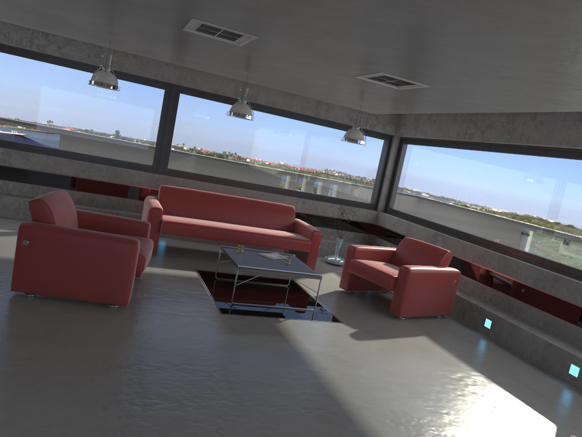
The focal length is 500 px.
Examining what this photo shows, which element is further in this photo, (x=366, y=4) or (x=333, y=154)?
(x=333, y=154)

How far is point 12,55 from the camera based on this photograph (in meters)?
7.46

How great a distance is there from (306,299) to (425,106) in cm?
284

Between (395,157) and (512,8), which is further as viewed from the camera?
(395,157)

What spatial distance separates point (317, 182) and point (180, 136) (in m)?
2.66

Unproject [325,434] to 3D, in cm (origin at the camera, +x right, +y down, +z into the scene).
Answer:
(22, 140, 328)

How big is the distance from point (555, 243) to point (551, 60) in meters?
3.65

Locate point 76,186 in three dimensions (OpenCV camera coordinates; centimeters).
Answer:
(-338, -50, 795)

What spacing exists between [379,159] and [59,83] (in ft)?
18.8

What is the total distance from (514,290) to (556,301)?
2.10ft

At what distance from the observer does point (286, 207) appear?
8381 millimetres

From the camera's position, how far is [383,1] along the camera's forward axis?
2774 mm

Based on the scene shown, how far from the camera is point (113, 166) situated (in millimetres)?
8148

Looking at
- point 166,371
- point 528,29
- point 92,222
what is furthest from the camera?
point 92,222

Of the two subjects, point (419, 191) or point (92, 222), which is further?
point (419, 191)

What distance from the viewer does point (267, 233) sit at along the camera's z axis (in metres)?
7.42

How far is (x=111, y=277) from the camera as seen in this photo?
182 inches

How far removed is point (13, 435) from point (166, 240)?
5.46m

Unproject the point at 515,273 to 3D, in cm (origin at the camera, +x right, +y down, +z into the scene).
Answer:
(290, 71, 650)

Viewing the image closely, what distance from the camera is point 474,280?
716 centimetres

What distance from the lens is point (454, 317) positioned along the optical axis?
688cm

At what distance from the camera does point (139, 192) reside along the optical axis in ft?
27.2

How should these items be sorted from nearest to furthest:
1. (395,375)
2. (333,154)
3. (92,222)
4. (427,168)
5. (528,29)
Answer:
(528,29) → (395,375) → (92,222) → (427,168) → (333,154)
